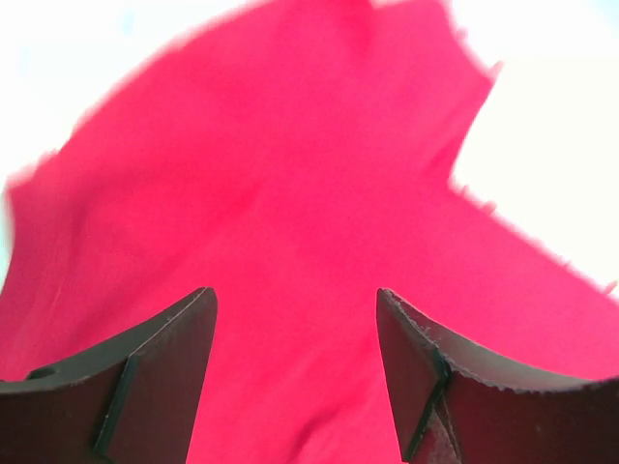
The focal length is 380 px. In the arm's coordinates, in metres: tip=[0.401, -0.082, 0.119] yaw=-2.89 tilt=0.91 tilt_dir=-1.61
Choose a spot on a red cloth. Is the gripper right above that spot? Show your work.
Red cloth: at (267, 168)
Where the gripper would land: (247, 275)
Error right in the picture ≈ 0.013 m
Error up in the picture ≈ 0.069 m
Picture right, in the arm's axes = (cos(yaw), sin(yaw)) = (cos(-2.89), sin(-2.89)) = (-0.969, -0.249)
Picture up, in the arm's axes = (-sin(yaw), cos(yaw)) = (0.249, -0.969)
Move = error right * picture right + error up * picture up = 0.013 * (-0.969, -0.249) + 0.069 * (0.249, -0.969) = (0.005, -0.070) m
Target = tip + move = (0.401, -0.082) + (0.005, -0.070) = (0.406, -0.152) m
Distance to move = sqrt(0.005^2 + (-0.070)^2) = 0.070 m
Lined up (within 0.02 m)? 0.070 >= 0.02, so no
